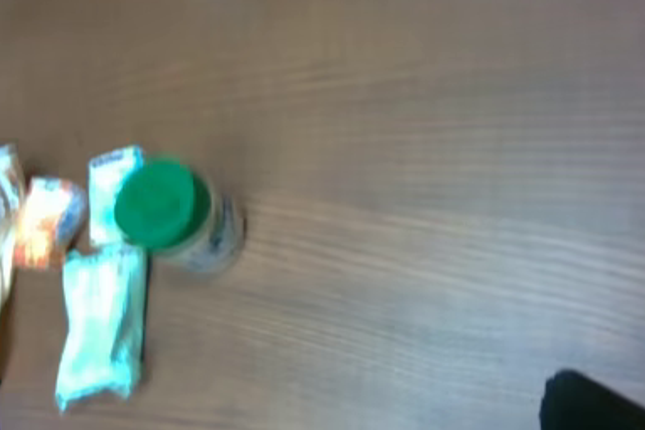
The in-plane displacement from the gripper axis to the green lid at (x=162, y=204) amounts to 84 mm to the left and 88 mm down.
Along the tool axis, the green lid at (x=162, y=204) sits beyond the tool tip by 262 mm.
